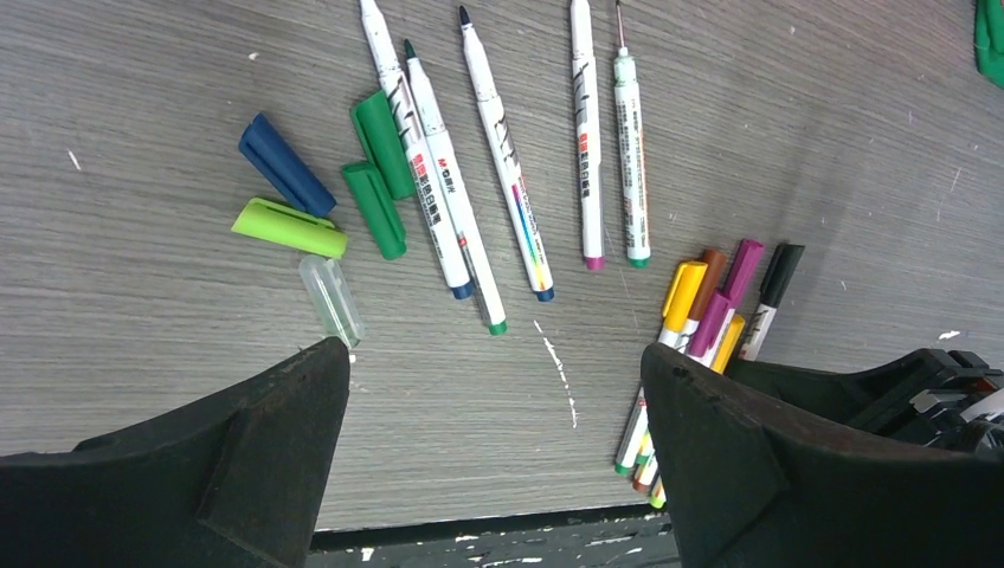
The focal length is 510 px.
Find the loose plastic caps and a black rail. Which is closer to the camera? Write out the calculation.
Loose plastic caps: at (283, 167), depth ~ 18.7 cm
Black rail: at (475, 544), depth ~ 30.4 cm
Comparison: 18.7 < 30.4
Closer to the camera: loose plastic caps
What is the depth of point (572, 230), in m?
0.256
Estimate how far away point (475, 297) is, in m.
0.248
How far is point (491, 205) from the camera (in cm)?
23.5
